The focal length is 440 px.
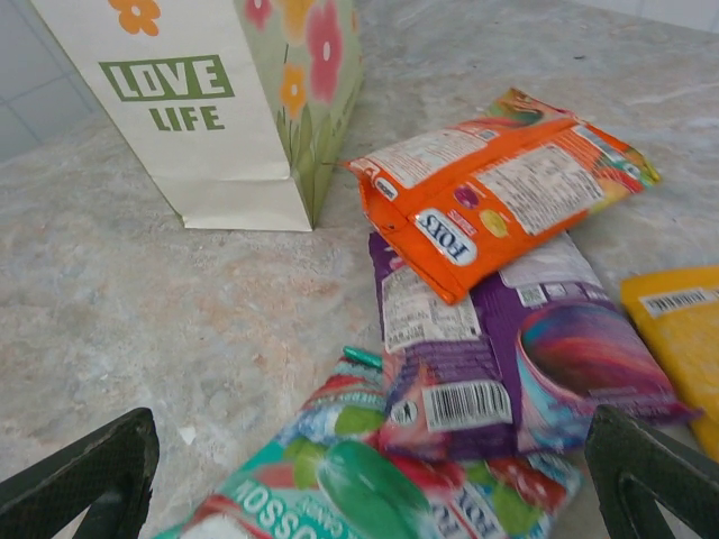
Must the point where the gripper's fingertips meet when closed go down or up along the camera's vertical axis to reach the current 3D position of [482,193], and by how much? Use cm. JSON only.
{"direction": "up", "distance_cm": 7.8}

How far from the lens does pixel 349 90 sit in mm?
365

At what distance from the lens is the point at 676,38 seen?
39.7 centimetres

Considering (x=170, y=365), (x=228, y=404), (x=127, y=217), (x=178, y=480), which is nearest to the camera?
(x=178, y=480)

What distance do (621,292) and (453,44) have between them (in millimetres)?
332

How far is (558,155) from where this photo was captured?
0.26m

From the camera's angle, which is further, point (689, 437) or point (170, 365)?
point (170, 365)

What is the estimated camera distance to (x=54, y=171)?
44.0 cm

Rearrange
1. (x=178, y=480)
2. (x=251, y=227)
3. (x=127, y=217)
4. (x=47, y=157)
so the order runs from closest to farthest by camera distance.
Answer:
(x=178, y=480) < (x=251, y=227) < (x=127, y=217) < (x=47, y=157)

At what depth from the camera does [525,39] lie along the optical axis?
1.444 ft

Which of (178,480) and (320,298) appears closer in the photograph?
(178,480)

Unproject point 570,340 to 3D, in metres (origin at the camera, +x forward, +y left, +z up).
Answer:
(0.200, -0.094, -0.032)

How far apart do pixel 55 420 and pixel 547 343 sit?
0.937 feet

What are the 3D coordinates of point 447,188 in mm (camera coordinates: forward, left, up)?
(257, -49, 48)

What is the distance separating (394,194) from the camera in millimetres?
268

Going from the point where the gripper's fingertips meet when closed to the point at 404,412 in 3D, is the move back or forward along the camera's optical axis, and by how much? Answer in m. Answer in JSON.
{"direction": "forward", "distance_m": 0.093}

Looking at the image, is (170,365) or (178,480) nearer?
(178,480)

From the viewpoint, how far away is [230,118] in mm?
250

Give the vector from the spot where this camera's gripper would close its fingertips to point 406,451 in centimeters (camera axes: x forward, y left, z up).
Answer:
(8.9, -1.6, -4.2)

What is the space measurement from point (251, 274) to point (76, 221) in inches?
7.60

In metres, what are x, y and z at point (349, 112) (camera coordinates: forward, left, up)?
(0.379, 0.012, 0.136)

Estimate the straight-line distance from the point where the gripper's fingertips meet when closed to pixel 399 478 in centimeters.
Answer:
9.6

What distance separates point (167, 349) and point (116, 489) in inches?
8.55

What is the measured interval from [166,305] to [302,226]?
0.11 metres

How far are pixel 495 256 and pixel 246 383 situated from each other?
0.16 meters

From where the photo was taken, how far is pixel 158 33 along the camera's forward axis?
215 millimetres

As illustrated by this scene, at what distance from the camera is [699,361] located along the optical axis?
0.671 feet
